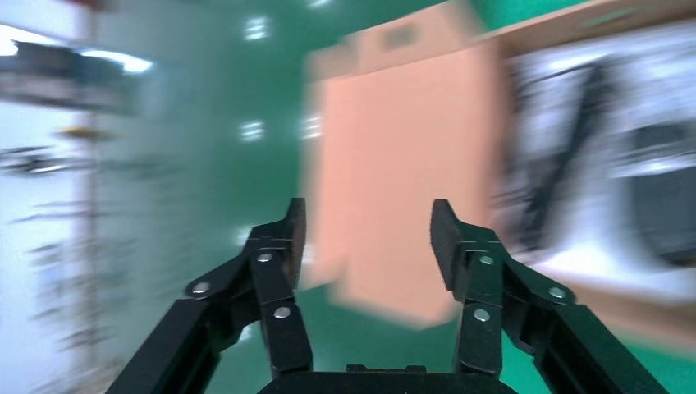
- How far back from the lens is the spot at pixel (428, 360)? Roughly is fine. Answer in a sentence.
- It's about 43 centimeters away.
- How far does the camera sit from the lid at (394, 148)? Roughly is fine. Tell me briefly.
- 44 centimeters.
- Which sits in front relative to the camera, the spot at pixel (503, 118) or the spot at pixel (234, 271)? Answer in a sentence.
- The spot at pixel (234, 271) is nearer.
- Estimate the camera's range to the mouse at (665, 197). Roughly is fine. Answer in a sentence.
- The depth is 26 centimeters.
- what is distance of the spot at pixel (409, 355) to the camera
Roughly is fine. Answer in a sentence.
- The spot at pixel (409, 355) sits about 45 centimeters away.
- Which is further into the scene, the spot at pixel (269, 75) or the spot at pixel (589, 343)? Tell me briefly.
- the spot at pixel (269, 75)
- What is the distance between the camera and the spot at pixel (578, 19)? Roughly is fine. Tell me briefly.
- Depth: 27 centimeters.
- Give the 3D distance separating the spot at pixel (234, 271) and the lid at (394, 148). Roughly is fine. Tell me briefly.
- Roughly 35 centimeters in a straight line.
